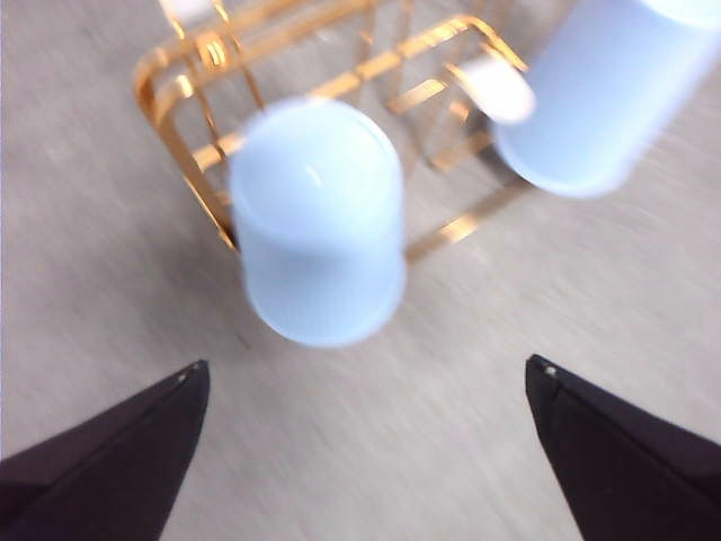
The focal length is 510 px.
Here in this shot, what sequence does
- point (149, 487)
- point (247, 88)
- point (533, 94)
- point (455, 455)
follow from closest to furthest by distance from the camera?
point (149, 487), point (533, 94), point (455, 455), point (247, 88)

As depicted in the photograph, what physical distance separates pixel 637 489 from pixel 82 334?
298 mm

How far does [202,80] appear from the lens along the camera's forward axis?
193 mm

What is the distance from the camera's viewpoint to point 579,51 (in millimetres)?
230

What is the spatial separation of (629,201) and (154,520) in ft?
1.10

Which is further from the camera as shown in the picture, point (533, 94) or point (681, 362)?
point (681, 362)

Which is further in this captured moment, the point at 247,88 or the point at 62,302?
the point at 247,88

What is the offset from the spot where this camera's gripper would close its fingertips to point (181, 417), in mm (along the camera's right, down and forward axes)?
(-41, 6, -19)

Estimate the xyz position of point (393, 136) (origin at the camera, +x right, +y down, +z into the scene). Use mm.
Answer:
(17, -90, 343)

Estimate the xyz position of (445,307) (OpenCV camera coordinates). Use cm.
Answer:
(4.7, 2.2, 31.6)

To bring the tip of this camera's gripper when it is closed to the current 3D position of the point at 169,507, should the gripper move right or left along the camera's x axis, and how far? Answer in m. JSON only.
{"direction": "left", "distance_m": 0.043}

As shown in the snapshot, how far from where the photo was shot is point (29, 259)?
12.07 inches

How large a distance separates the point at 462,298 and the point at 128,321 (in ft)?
0.66

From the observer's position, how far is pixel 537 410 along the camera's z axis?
0.411 feet

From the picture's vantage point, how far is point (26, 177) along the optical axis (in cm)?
31.9

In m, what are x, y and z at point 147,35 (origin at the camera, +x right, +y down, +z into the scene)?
(-0.151, -0.161, 0.350)

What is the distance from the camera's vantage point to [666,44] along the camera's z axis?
207mm

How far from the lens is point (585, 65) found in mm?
231

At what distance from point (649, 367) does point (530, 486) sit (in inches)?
4.11

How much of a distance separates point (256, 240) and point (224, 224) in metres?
0.15

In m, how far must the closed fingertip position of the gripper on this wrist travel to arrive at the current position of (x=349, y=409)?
0.17

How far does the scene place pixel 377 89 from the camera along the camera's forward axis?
351 mm

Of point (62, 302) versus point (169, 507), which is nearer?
point (169, 507)

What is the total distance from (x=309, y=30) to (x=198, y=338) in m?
0.18

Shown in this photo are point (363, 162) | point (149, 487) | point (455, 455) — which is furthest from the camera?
point (455, 455)

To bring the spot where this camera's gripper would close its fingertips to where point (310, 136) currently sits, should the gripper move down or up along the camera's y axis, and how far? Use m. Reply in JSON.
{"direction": "up", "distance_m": 0.071}

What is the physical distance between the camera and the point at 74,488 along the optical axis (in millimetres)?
80
